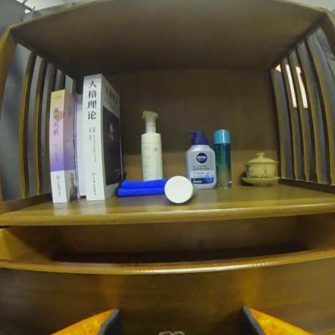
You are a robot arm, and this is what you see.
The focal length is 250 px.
| dist the drawer at column 179, row 295 to the countertop at column 179, row 208 (millimeters) | 175 |
| range to the drawer at column 179, row 295 (millimeters) | 122 |
| the point at column 249, row 306 to the point at column 120, row 316 straight line (millimeters) | 80 |
| depth to the countertop at column 179, row 208 (millimeters) | 294 |
| farther of the point at column 53, row 122 and the point at column 120, row 316 | point at column 53, row 122 |
| farther of the point at column 265, row 280 and the point at column 47, row 91 | point at column 47, row 91 |
